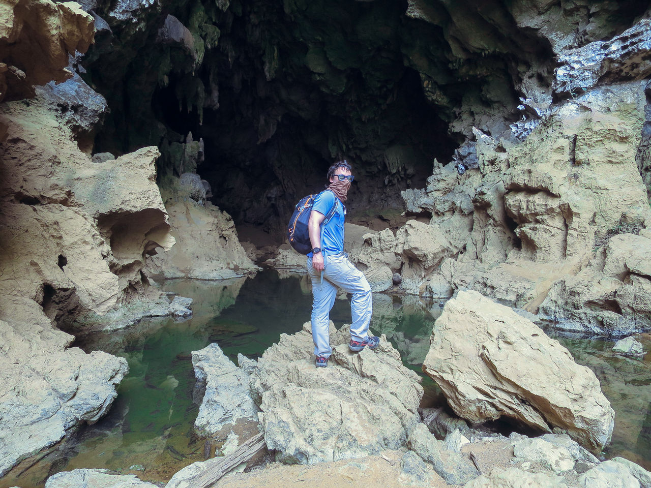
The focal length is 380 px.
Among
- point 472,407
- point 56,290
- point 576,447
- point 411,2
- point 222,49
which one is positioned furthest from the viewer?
point 222,49

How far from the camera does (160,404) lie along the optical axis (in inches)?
127

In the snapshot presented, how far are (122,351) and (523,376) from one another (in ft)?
13.8

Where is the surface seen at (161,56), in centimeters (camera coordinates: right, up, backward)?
(-430, 491, -1004)

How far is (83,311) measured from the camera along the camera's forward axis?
524 cm

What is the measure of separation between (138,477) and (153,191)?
4062 millimetres

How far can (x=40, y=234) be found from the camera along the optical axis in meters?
4.25

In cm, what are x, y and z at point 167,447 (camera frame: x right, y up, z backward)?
(-107, -137, -258)

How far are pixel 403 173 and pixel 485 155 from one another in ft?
22.3

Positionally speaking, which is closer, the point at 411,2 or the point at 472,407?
the point at 472,407

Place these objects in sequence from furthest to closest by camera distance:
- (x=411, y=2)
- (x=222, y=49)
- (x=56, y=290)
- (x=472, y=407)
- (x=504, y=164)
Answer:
(x=222, y=49)
(x=411, y=2)
(x=504, y=164)
(x=56, y=290)
(x=472, y=407)

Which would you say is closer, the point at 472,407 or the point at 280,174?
the point at 472,407

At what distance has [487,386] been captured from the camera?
2.57m

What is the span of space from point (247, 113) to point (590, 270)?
15.8 meters

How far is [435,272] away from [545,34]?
22.5 feet

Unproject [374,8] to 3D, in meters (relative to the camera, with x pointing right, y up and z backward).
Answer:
(1.66, 7.98, -12.99)

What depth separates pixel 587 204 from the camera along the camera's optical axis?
697cm

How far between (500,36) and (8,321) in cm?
1289

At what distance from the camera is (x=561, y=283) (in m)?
6.31

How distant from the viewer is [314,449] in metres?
2.12

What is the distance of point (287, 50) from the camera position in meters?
15.2

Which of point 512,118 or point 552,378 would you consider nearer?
point 552,378

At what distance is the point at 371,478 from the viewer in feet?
6.21
